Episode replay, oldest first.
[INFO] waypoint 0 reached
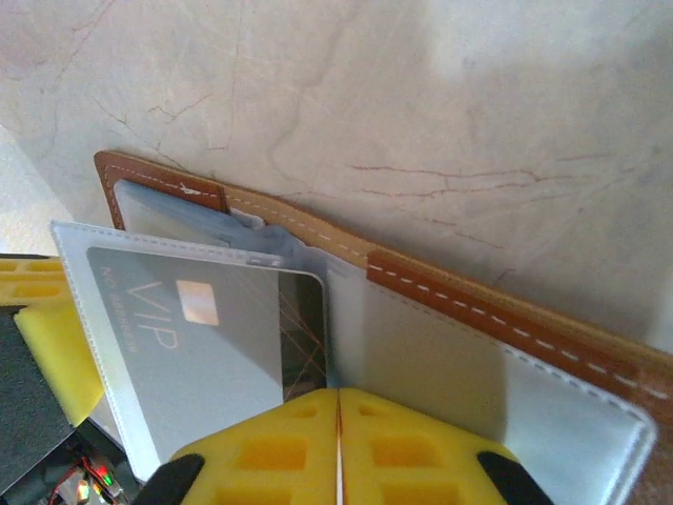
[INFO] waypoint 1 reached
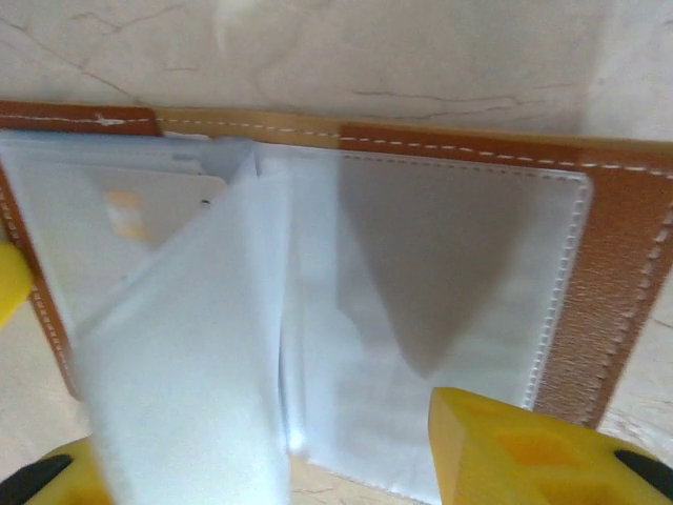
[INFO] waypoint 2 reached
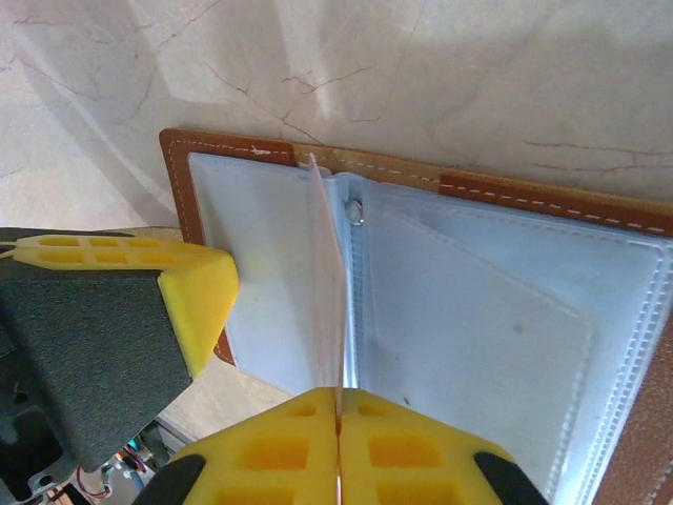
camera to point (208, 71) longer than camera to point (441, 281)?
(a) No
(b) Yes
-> (b)
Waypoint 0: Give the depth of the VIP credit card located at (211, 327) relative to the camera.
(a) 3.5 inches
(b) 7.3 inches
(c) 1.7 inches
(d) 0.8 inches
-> (a)
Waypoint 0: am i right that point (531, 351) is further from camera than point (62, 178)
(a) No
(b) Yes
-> (a)
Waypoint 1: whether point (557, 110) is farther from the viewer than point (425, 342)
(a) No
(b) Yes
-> (a)
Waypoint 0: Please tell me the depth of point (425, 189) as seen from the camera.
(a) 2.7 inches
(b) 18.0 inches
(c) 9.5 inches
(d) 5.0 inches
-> (a)
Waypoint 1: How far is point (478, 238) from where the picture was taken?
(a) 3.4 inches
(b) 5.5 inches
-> (a)
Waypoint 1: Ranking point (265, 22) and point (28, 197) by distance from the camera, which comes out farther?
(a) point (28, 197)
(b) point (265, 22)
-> (a)
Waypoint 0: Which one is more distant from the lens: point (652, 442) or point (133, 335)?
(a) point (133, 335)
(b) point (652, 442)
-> (a)
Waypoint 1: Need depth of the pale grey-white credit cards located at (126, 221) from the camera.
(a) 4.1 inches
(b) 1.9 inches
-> (a)
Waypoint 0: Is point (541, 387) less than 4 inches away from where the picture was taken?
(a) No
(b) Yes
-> (b)
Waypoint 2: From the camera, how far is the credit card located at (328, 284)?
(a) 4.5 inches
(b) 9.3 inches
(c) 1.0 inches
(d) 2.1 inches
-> (a)
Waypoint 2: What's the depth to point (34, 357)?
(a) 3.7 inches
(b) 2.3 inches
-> (a)
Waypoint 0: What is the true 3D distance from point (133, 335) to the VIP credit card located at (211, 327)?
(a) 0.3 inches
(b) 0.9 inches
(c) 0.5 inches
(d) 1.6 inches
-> (b)
